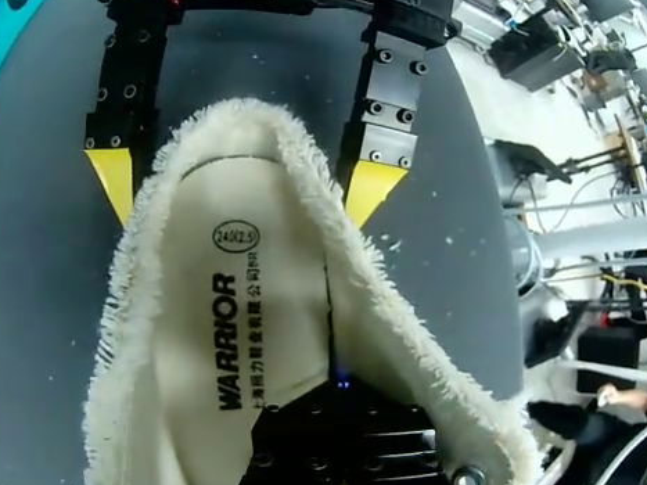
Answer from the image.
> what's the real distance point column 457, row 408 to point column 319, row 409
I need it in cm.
4.2 centimeters
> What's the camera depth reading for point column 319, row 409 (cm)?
8.0 centimeters
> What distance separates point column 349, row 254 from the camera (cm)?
9.2 centimeters
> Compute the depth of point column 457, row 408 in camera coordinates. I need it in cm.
6.1 centimeters
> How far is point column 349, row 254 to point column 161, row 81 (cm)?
14.0 centimeters
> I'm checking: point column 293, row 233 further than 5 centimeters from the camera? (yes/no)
Yes
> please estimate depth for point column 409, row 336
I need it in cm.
7.8 centimeters
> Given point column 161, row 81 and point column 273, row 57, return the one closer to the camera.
Point column 161, row 81
